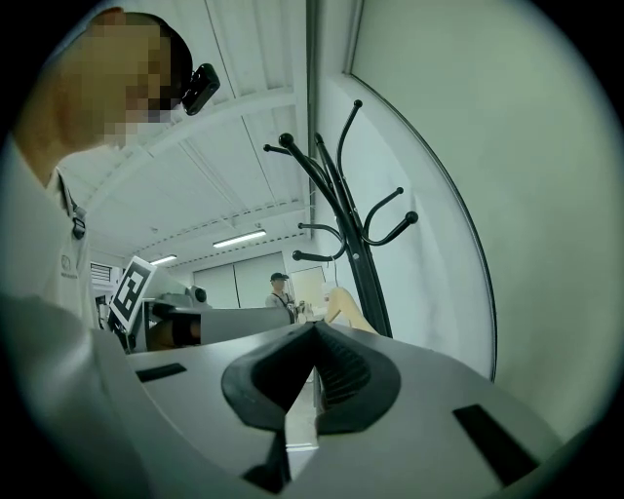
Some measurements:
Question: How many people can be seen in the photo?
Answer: Two people

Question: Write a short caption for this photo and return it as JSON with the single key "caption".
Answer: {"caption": "Gripper's-eye view of a black coat stand in a white room"}

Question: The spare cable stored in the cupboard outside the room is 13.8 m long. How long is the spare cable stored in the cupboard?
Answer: 13.8 m

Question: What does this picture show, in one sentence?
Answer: A fisheye view over a grey gripper with black jaws shows a black coat stand by a white wall, a person close by on the left and another person in the background.

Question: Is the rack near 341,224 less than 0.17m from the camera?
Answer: no

